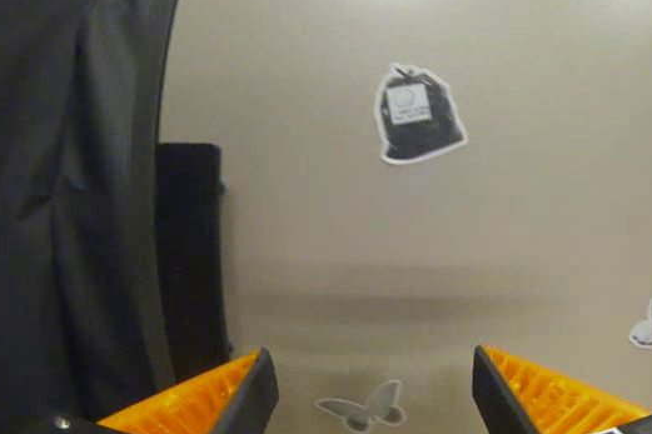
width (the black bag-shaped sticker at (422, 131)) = 3.7 cm
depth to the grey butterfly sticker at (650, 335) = 19.4 cm
